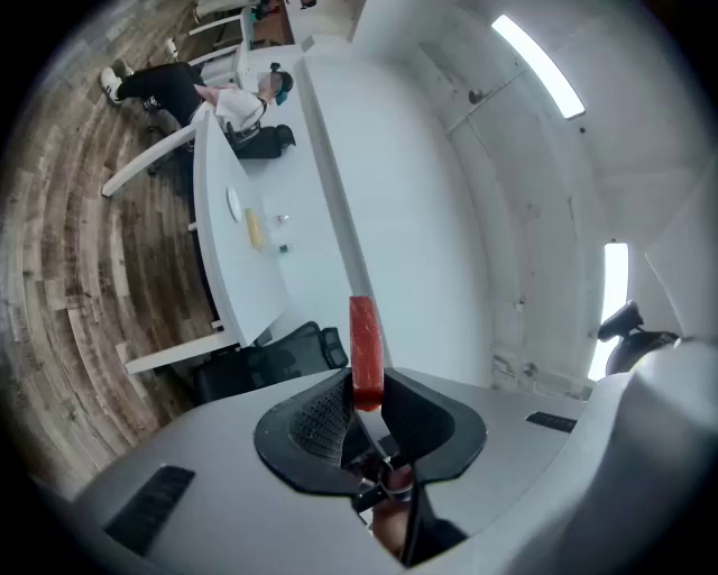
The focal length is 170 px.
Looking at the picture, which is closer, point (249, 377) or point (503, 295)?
point (249, 377)

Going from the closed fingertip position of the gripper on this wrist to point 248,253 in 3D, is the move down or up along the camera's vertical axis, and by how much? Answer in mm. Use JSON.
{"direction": "up", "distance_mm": 216}

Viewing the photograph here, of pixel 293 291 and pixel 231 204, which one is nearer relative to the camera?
pixel 231 204

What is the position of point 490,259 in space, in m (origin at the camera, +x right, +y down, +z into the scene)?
(1.615, -0.331, 1.834)

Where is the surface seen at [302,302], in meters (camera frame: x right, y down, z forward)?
(-0.545, 0.149, 1.478)

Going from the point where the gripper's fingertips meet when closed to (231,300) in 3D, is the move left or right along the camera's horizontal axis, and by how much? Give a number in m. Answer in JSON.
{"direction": "left", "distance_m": 0.425}

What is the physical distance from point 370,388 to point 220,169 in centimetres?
94.5

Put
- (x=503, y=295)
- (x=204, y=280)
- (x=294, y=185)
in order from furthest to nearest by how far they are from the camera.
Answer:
(x=503, y=295), (x=294, y=185), (x=204, y=280)

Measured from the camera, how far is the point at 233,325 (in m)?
0.46

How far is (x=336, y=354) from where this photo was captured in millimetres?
1293

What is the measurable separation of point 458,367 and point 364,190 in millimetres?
2309

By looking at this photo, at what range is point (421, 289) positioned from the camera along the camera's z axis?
64.47 inches

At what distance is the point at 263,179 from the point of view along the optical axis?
130.2 cm

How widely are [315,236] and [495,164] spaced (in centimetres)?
205.1

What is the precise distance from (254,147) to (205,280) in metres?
1.36

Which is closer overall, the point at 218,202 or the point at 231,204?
the point at 218,202

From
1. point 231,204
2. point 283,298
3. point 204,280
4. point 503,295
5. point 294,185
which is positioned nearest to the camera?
point 204,280

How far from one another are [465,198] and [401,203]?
3.119ft

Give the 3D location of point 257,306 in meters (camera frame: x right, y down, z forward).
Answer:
(-0.465, 0.088, 0.677)

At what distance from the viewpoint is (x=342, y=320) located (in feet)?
5.23

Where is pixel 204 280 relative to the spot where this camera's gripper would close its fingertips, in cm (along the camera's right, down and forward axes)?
(-54.9, -7.4, 34.8)

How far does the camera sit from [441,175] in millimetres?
1653

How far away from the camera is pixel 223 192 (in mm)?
544

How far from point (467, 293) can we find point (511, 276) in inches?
22.62

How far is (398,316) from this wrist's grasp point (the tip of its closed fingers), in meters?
1.54

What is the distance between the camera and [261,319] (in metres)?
0.68

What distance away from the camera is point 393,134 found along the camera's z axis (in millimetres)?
1475
